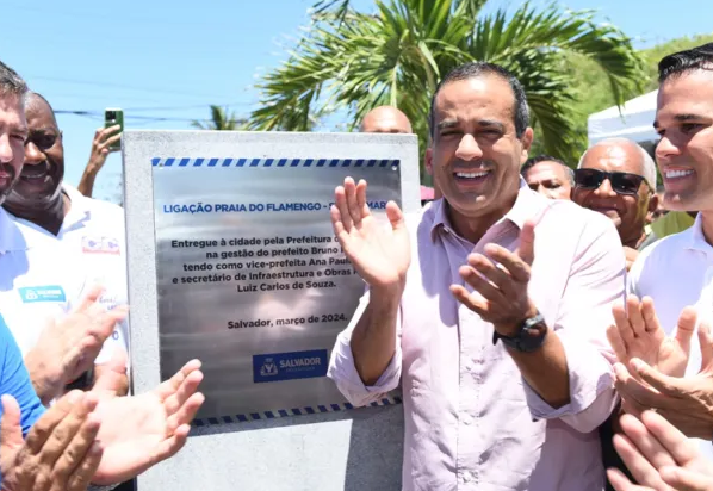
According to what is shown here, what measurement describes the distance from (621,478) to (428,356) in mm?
1128

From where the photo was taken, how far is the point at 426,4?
686cm

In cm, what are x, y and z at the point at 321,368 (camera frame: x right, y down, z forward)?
(-13, 44, 257)

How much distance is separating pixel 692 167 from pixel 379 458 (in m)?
1.47

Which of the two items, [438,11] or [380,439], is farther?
[438,11]

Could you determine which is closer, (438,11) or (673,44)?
(438,11)

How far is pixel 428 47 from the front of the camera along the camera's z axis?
22.8 ft

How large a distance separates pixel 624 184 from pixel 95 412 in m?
2.79

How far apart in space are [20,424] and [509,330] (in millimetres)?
1197

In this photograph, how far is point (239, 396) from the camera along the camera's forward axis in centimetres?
244

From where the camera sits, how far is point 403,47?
685 cm

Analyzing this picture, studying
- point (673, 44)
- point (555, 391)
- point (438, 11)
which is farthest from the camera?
point (673, 44)

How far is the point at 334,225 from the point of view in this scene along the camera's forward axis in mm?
2234

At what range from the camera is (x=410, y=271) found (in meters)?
2.38

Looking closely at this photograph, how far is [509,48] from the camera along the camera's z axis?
7.08 m

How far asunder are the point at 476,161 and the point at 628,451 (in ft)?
4.28

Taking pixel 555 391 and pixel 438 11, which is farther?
pixel 438 11

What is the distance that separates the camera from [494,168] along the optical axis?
92.2 inches

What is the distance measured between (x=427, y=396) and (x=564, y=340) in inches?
18.8

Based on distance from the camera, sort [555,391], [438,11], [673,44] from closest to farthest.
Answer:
[555,391] → [438,11] → [673,44]

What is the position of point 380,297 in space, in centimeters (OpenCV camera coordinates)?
(7, 15, 213)

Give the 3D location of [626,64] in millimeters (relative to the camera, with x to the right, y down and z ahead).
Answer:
(2833, -1895, 7510)

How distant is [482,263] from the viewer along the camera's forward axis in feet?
5.88
